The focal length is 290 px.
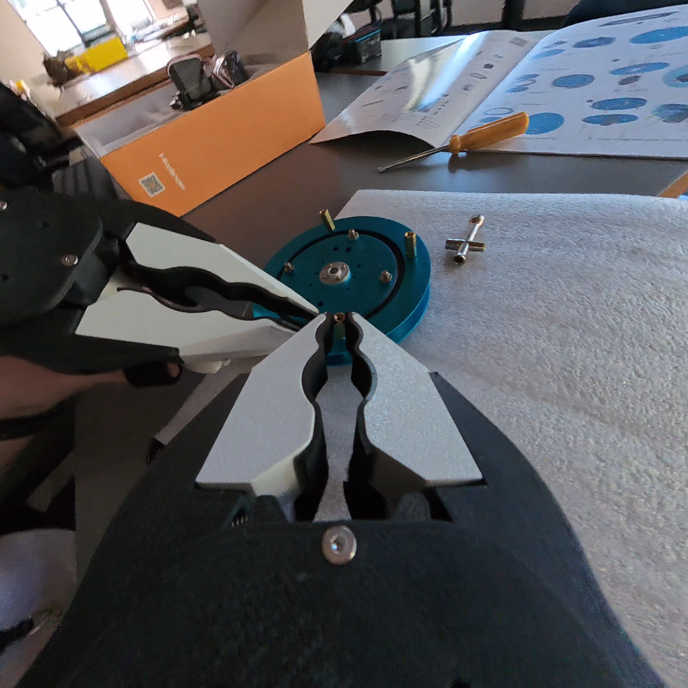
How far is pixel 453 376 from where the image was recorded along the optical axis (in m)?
0.158

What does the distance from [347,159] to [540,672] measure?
16.50 inches

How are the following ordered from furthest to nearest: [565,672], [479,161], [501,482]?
[479,161] > [501,482] > [565,672]

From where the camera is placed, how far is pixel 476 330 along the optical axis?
170 mm

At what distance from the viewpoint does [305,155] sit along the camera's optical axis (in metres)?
0.397

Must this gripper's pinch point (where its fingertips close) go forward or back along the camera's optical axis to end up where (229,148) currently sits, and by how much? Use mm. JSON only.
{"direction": "forward", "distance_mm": 217}

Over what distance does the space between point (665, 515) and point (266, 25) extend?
0.757 meters

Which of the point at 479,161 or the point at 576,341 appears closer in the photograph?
the point at 576,341

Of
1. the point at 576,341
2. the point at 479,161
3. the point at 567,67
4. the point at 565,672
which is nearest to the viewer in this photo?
the point at 565,672

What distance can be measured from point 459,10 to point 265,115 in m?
4.062

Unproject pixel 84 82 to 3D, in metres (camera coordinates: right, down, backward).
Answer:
(-1.421, -1.431, -1.578)

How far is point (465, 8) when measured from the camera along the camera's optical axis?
2.781 meters

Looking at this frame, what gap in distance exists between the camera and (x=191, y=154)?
34.7cm

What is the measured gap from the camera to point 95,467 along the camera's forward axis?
18.6 centimetres

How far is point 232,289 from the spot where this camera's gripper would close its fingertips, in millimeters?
60

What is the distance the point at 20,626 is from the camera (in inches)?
5.61

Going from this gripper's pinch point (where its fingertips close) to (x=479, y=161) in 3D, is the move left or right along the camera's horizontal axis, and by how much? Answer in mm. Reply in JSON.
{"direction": "right", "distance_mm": 133}

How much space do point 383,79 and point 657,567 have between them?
2.053 feet

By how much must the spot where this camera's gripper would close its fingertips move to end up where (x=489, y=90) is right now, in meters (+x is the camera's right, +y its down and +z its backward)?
(0.181, -0.299, -0.202)

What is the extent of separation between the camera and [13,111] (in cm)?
215.8

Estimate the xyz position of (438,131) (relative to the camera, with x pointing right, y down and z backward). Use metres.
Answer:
(0.106, -0.237, -0.322)

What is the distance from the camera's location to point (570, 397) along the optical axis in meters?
0.138

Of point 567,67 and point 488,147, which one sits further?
point 567,67

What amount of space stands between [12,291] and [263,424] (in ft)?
0.430

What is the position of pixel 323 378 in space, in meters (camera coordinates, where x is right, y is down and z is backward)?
(-0.008, 0.013, -0.108)

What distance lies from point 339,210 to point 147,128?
352 millimetres

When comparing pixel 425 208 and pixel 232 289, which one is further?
pixel 425 208
